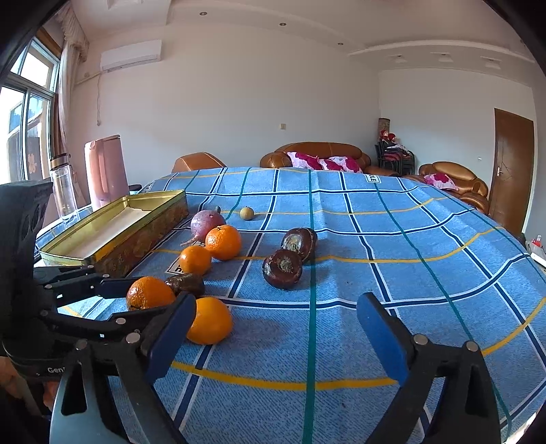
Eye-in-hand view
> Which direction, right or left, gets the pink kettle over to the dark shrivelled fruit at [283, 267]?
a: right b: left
a
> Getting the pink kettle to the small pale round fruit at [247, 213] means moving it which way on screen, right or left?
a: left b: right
b
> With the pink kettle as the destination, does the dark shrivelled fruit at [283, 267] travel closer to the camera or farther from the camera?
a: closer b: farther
b
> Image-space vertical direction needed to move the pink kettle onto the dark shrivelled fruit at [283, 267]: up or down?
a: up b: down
b
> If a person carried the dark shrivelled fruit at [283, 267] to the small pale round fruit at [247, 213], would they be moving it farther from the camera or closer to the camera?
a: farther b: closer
a
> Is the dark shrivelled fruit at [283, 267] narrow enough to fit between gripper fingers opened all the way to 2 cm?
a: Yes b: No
b
